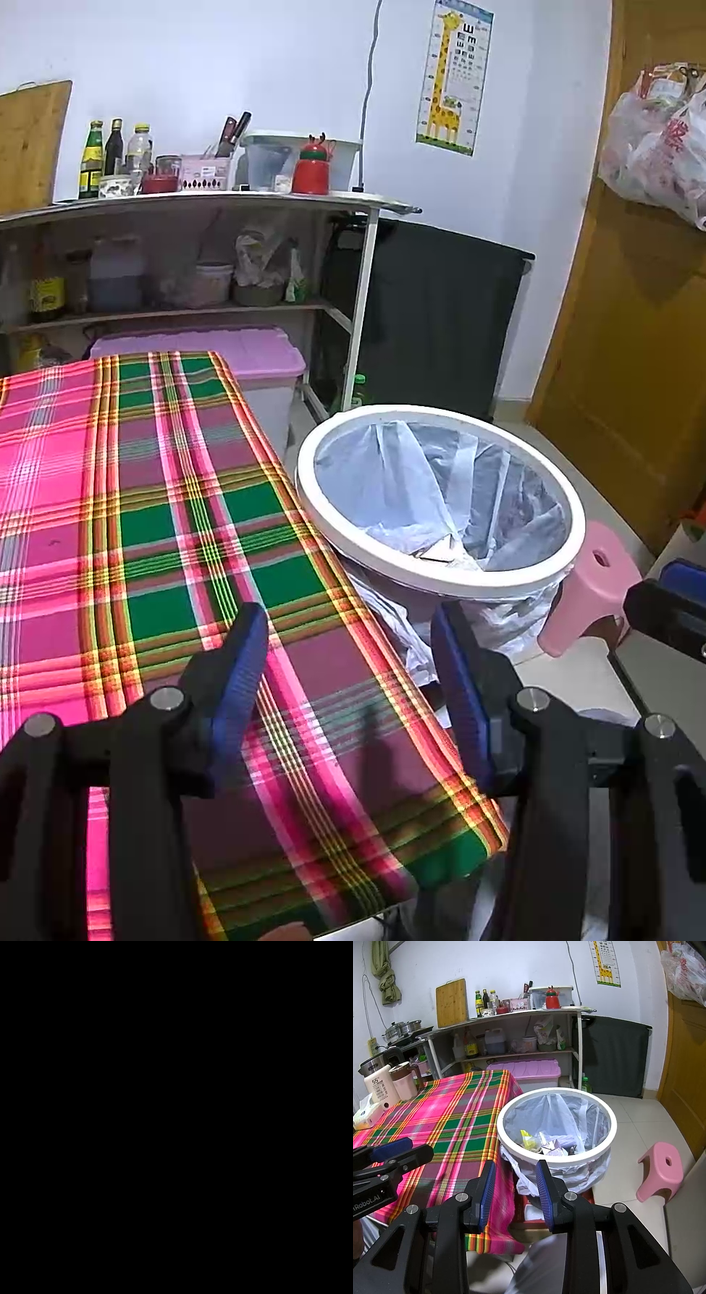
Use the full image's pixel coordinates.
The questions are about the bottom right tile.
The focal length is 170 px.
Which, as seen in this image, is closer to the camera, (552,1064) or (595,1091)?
(552,1064)

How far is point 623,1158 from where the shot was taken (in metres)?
0.826

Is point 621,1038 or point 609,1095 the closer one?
point 621,1038

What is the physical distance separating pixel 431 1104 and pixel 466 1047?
971 mm

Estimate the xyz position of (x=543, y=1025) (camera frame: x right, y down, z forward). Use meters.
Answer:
(0.110, -0.623, 1.017)

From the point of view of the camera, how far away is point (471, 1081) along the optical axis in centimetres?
54.6

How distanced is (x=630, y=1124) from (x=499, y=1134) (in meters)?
1.078

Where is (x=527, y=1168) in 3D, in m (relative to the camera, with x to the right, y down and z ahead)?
(-0.003, 0.088, 0.280)

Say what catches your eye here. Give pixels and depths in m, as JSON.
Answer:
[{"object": "pink lidded cup", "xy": [404, 1085], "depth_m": 0.462}]

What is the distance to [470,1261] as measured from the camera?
17.55 inches

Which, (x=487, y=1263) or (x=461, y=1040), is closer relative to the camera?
(x=487, y=1263)

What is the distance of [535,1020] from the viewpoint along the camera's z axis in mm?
1233

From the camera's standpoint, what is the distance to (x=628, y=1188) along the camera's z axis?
2.200ft

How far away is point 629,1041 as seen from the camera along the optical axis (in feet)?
3.537

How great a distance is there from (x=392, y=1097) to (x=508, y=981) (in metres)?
1.240

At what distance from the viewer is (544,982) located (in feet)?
3.381

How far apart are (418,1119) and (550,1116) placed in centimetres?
36.4

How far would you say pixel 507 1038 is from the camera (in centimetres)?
129.2
